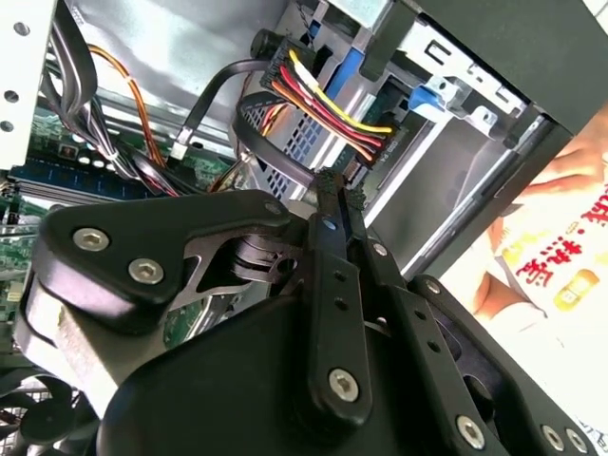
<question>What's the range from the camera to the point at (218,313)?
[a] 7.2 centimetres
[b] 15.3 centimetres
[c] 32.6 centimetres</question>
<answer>c</answer>
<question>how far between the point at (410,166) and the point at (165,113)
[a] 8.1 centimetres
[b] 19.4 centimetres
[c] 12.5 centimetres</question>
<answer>b</answer>
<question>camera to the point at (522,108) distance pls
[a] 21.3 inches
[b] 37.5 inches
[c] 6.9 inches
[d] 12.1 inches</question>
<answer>c</answer>
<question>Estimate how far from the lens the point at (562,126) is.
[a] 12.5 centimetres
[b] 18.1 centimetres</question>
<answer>b</answer>
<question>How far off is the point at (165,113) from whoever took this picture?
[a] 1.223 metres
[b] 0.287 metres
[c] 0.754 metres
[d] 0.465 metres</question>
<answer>b</answer>
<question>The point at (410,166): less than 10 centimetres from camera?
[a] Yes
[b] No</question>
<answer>b</answer>
